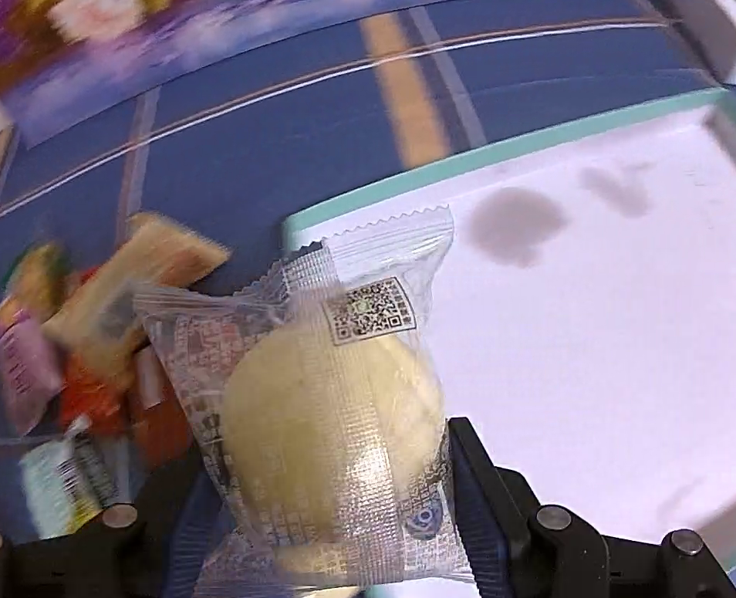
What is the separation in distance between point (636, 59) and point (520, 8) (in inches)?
4.07

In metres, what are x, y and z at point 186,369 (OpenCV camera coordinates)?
(-0.048, 0.019, 0.118)

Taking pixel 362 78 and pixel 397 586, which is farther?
pixel 362 78

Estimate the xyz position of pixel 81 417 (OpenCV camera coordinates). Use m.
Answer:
(-0.168, 0.071, 0.237)

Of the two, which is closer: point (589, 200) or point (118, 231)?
point (589, 200)

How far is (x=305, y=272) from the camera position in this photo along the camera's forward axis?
0.116m

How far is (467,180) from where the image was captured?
0.249 metres

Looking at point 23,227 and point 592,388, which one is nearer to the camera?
point 592,388

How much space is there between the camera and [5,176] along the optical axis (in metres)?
0.385

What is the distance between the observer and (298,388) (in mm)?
107

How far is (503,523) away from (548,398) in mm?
146

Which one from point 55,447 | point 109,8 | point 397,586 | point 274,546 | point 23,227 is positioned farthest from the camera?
point 23,227

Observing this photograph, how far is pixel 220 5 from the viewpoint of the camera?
0.316 metres

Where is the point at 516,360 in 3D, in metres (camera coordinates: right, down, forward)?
(0.071, 0.029, 0.218)

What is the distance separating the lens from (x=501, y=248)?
24.1 cm

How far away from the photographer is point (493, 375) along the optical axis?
8.58 inches

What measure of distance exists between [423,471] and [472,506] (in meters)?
0.018

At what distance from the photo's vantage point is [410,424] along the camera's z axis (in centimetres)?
10.6

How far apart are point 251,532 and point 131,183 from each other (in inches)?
11.94

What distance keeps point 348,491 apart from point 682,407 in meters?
0.181

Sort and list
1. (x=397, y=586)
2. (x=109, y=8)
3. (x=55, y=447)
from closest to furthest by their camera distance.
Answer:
(x=397, y=586) → (x=55, y=447) → (x=109, y=8)

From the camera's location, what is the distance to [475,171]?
9.63 inches
